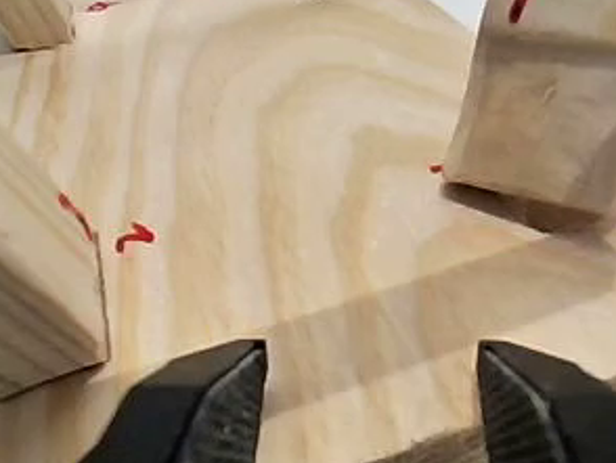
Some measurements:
Q1. From the camera, how far is pixel [34, 443]?
A: 61 mm B: 107 mm
A1. B

Q2. Check whether the distance from the camera to the slotted seat board at [334, 179] is below 400 mm.
A: No B: Yes
A2. B

Q3. In terms of distance from the camera, does pixel [281, 378] exceed pixel [497, 241]?
A: No B: Yes
A3. A

Q4. Now determine: pixel [552, 135] or pixel [3, 241], which is farther from the camera?
A: pixel [552, 135] B: pixel [3, 241]
A4. A

Q5. Distance from camera: which is greater, pixel [34, 459] or pixel [573, 162]?
A: pixel [573, 162] B: pixel [34, 459]
A5. A

Q6. In the actual world, the slotted seat board at [334, 179] is how far from pixel [34, 459]?
A: 250 mm B: 89 mm C: 149 mm
A6. B

Q7. In the actual world, pixel [497, 241] is how far from pixel [3, 241]?
A: 90 mm B: 179 mm
A7. A

